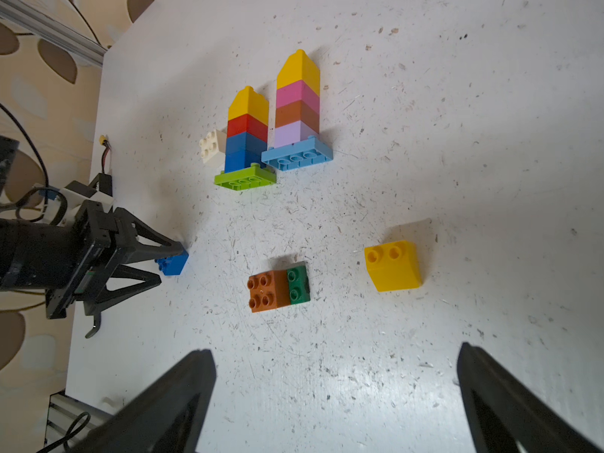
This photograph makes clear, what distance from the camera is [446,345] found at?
0.563ft

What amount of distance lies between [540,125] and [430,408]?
198 millimetres

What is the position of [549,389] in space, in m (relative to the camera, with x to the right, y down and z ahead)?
(0.148, 0.091, 0.137)

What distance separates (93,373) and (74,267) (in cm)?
30.6

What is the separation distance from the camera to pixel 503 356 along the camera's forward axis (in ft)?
0.497

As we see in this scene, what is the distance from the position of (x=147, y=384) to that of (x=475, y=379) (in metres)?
0.435

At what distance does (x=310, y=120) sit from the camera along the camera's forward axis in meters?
0.249

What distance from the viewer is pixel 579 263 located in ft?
0.440

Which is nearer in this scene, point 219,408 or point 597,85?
point 597,85

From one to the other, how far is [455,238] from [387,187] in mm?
66

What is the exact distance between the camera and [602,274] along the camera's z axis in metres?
0.128

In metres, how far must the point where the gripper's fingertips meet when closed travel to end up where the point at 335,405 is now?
0.153

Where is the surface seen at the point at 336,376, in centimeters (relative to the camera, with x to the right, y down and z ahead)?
(3.1, 12.0, 21.9)

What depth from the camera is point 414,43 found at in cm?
21.1

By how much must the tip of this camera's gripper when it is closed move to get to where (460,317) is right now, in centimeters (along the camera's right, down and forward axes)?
(10.0, 1.1, 7.3)

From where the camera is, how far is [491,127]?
0.555 feet

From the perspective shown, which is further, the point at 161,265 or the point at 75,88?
the point at 75,88

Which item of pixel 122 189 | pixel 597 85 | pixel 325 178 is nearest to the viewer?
pixel 597 85

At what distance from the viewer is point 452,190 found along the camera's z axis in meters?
0.180

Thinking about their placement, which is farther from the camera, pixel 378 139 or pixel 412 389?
pixel 378 139

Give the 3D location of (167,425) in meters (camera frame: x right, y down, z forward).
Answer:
(-0.041, 0.057, 0.085)

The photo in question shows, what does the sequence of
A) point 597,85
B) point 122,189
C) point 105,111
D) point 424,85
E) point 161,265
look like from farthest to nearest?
point 105,111, point 122,189, point 161,265, point 424,85, point 597,85

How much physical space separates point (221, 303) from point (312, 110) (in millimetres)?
230

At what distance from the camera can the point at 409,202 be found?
0.198 meters

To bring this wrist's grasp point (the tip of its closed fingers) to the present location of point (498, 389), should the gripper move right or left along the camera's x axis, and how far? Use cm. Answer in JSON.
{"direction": "right", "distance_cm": 4.3}

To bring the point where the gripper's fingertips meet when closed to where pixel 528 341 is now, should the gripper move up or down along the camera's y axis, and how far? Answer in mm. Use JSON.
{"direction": "down", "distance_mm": 19}

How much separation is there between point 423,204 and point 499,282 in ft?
0.235
